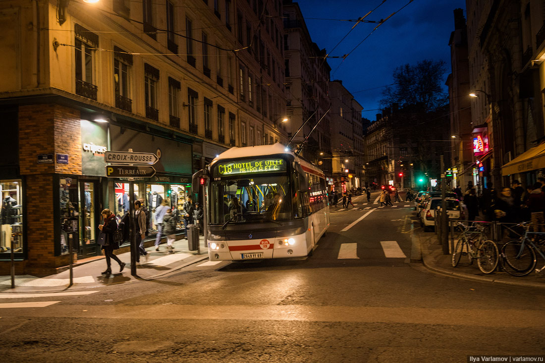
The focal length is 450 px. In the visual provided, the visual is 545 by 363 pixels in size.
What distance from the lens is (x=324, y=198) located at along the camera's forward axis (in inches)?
734

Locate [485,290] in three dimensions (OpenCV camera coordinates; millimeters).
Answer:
(3771, 1927, 7895)

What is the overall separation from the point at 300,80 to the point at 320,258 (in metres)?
45.8

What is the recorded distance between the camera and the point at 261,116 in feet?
123

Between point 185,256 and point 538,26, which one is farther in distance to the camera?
point 538,26

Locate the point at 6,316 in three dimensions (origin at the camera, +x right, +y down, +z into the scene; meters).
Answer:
(-4.41, 2.24, 7.39)

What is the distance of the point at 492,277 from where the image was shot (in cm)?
885

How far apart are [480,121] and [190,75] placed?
90.9 feet

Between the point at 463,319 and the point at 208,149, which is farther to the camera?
the point at 208,149

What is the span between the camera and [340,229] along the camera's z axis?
21828mm

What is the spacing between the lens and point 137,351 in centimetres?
518

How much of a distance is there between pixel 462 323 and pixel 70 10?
1362cm

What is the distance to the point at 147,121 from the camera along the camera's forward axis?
18.5 meters

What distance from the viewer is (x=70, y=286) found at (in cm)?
1075

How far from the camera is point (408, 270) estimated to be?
10297 mm

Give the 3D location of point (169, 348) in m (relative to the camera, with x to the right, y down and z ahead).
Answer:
(-1.20, 1.95, 5.21)

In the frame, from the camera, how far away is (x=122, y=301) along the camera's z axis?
836 centimetres

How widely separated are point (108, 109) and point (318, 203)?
8.05 m

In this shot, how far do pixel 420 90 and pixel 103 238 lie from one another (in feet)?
155

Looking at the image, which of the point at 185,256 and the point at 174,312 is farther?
the point at 185,256

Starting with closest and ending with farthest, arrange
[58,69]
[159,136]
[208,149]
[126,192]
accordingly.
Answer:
[58,69] → [126,192] → [159,136] → [208,149]

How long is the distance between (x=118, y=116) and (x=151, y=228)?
4.96 m

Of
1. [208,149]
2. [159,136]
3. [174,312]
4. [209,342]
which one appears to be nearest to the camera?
[209,342]
